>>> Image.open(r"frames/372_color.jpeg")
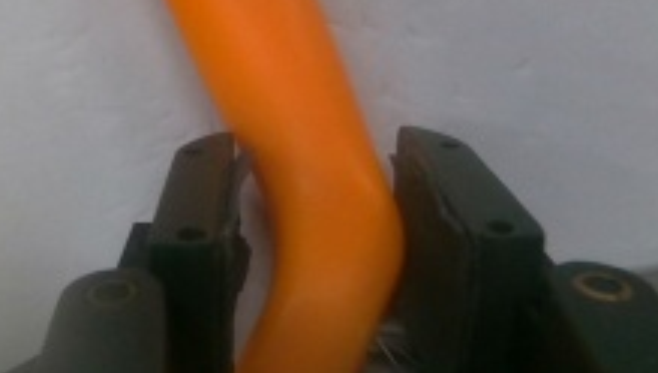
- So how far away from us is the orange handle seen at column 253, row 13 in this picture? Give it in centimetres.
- Approximately 9.1 cm.
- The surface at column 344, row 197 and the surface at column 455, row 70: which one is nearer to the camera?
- The surface at column 344, row 197.
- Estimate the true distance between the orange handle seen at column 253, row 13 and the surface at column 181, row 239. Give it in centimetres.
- Approximately 3.6 cm.
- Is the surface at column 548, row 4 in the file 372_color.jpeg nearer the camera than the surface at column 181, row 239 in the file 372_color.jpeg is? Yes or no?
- No.
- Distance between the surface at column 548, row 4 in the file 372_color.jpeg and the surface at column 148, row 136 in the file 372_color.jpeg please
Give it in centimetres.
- Approximately 7.8 cm.
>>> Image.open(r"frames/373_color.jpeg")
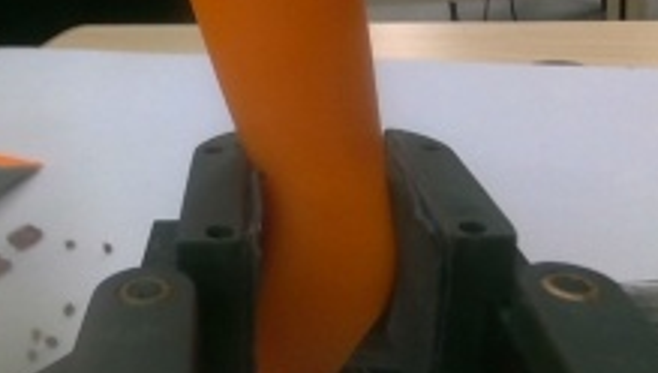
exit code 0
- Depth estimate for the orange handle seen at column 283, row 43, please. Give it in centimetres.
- Approximately 8.5 cm.
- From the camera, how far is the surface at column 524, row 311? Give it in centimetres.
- Approximately 7.2 cm.
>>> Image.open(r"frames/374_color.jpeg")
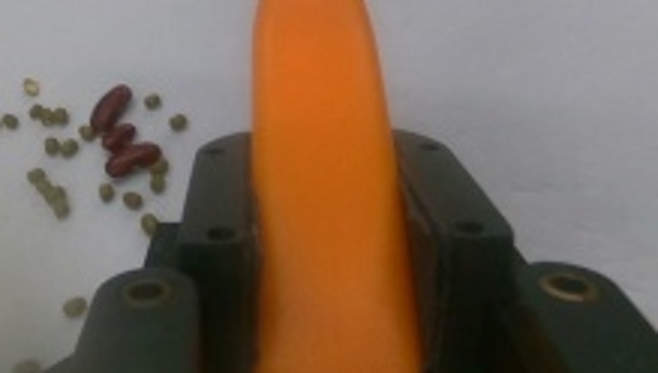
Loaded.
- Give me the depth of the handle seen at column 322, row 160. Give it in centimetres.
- Approximately 7.5 cm.
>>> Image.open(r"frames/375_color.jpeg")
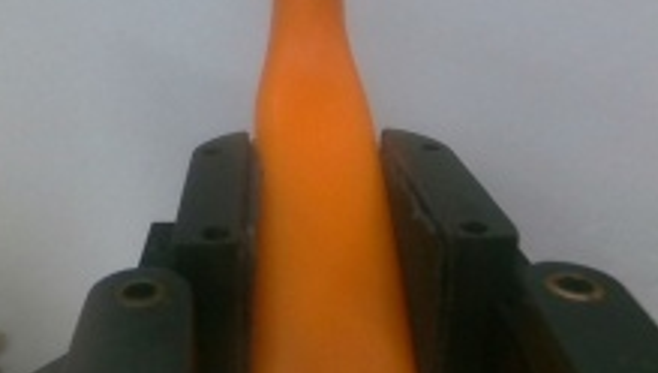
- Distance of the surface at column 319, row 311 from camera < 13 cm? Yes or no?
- Yes.
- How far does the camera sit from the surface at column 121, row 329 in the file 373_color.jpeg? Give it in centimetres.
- Approximately 6.3 cm.
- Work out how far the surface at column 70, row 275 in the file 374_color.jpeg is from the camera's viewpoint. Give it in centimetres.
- Approximately 16.4 cm.
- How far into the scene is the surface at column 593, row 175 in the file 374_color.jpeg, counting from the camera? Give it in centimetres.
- Approximately 18.7 cm.
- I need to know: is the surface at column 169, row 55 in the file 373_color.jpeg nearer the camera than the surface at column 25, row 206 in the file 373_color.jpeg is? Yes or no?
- No.
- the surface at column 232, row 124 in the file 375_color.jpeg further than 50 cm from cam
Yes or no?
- No.
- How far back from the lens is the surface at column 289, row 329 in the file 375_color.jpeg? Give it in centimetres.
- Approximately 7.8 cm.
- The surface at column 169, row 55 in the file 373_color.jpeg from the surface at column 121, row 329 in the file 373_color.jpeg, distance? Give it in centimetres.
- Approximately 50.2 cm.
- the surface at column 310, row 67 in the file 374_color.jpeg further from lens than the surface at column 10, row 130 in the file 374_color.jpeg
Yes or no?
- No.
